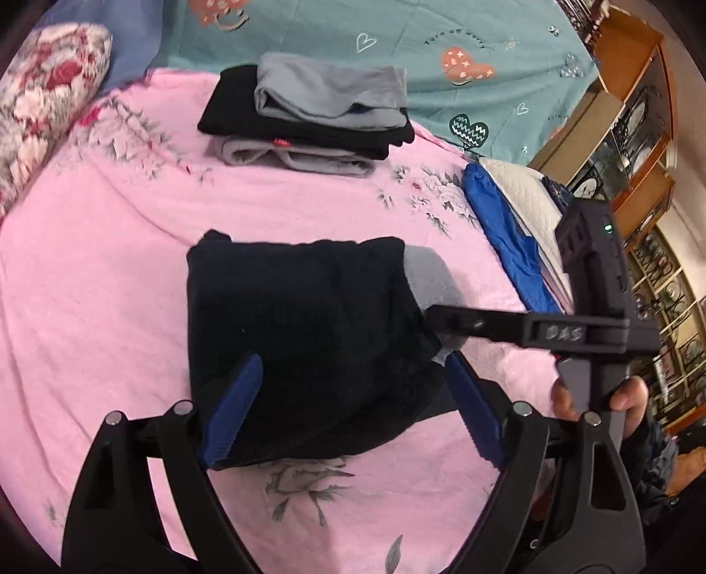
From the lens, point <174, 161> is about 27.2 cm away.
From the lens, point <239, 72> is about 26.6 cm away.
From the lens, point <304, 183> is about 35.5 cm away.
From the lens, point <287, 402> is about 14.0 cm away.
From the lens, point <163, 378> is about 16.2 cm away.
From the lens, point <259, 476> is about 14.9 cm away.
